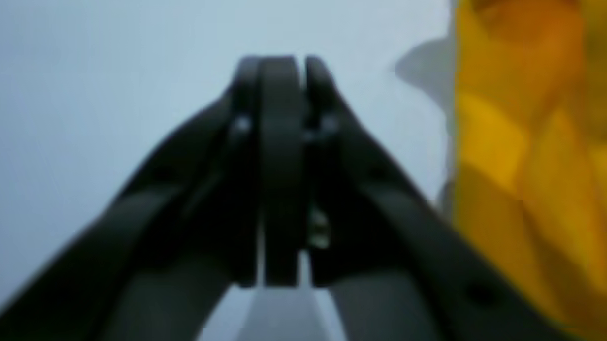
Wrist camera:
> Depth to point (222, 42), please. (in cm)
22.3
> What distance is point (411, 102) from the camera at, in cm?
19.9
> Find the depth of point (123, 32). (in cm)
24.0
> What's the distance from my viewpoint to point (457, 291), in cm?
6.5
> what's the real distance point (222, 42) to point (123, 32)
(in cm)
5.2
